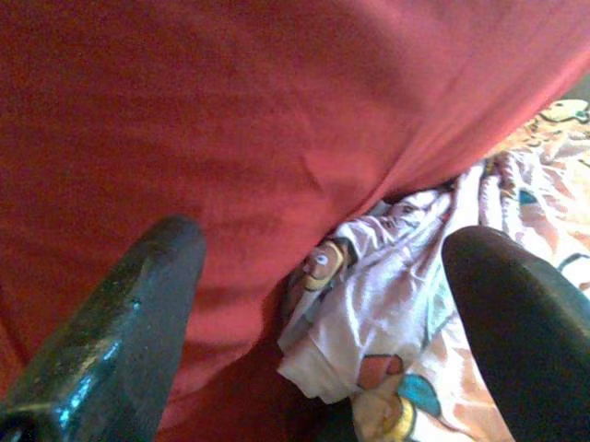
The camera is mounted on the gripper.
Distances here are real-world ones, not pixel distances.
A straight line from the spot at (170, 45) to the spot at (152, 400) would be 4 in long.
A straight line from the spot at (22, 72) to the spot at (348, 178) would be 8 in long.
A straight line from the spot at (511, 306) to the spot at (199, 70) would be 4 in long.
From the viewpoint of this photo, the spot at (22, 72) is 4 in away.
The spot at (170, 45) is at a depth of 4 in.
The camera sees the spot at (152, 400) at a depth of 3 in.
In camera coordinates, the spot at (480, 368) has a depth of 3 in.
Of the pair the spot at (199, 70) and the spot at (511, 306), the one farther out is the spot at (199, 70).
